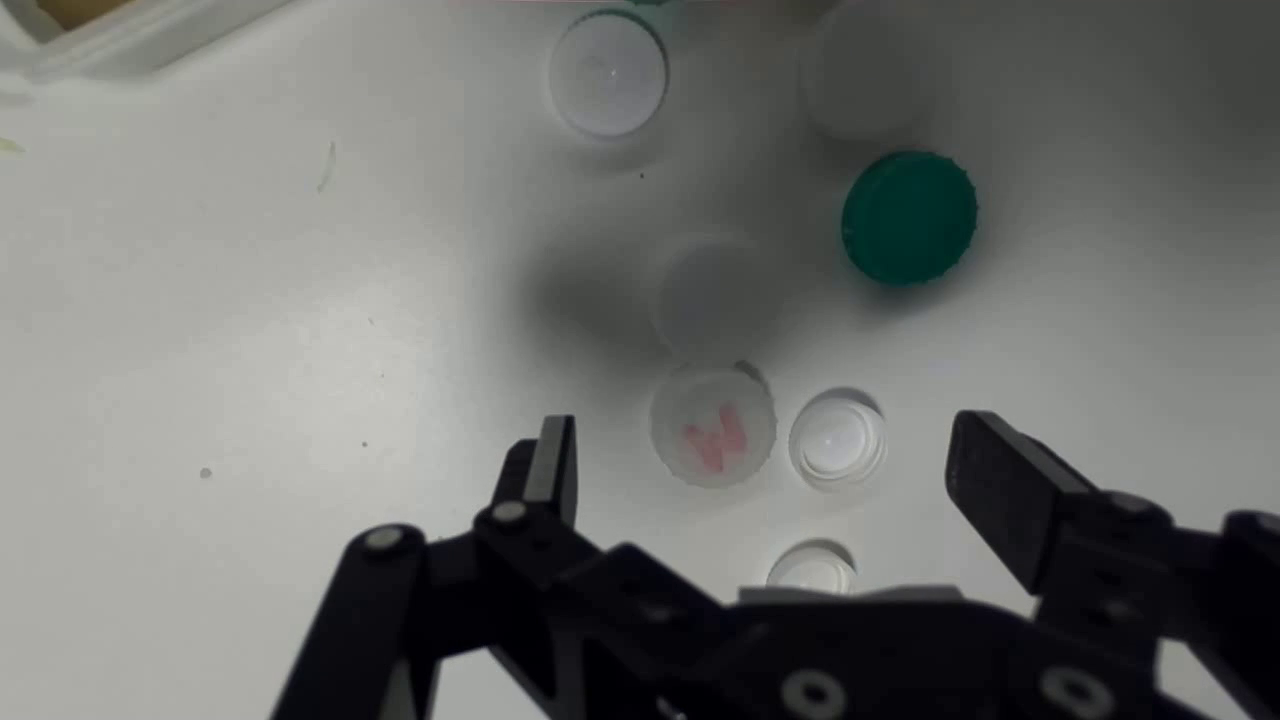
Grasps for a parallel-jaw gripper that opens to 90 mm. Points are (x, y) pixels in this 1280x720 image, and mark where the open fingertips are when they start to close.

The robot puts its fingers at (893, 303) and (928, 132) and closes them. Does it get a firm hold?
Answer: Yes

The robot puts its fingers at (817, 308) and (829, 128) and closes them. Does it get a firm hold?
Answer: No

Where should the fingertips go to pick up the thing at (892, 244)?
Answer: [[885, 317], [924, 115]]

